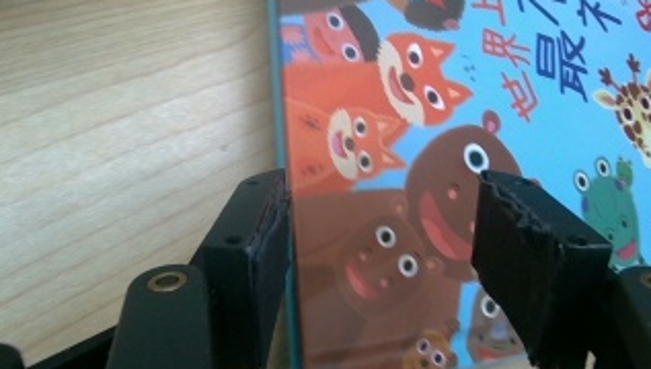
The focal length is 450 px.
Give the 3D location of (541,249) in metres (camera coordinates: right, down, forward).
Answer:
(0.037, 0.011, 0.075)

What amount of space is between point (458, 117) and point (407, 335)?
74mm

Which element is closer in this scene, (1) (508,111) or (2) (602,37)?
(1) (508,111)

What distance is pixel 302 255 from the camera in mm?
111

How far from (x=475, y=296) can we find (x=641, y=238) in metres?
0.091

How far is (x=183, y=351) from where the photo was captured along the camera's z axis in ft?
0.180

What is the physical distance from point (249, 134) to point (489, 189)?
0.227ft

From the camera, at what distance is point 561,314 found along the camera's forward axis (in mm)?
72

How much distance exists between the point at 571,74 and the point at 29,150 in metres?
0.187

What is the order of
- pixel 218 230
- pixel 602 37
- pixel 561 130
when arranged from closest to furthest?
pixel 218 230, pixel 561 130, pixel 602 37

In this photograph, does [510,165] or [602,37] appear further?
[602,37]

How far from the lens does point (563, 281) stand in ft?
0.229

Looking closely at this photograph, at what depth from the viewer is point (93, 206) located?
0.110 meters

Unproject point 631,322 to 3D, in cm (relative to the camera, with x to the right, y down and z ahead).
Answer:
(4.3, 2.0, 6.0)

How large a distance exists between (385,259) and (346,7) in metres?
0.078

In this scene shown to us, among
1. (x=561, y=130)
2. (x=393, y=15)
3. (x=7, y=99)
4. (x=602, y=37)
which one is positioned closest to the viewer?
(x=7, y=99)

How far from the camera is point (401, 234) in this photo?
4.98 inches

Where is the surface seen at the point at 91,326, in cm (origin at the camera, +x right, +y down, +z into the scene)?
(-5.4, 3.3, 10.4)

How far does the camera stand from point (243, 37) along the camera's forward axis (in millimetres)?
136

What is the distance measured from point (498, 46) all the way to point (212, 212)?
12.1 centimetres

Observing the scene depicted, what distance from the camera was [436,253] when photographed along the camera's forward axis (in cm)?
13.1

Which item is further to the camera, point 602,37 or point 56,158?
point 602,37

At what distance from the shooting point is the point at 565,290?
7.0 cm
